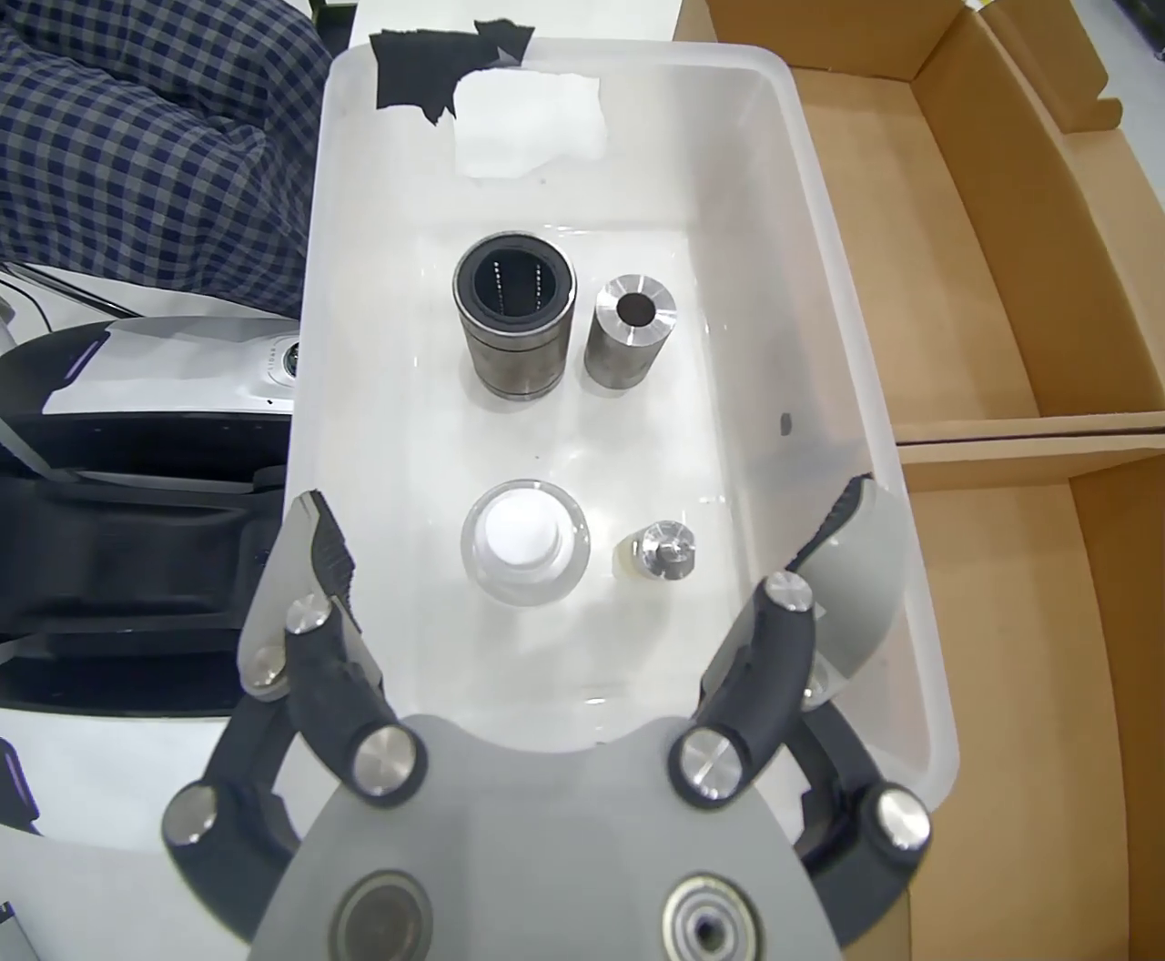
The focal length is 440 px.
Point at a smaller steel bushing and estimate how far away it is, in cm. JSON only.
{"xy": [630, 334], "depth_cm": 19.8}
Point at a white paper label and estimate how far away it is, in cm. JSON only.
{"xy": [526, 122], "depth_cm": 20.3}
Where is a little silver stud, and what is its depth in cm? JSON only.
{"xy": [666, 551], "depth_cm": 17.7}
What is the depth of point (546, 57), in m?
0.18
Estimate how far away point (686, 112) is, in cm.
20.2
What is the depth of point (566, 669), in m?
0.21
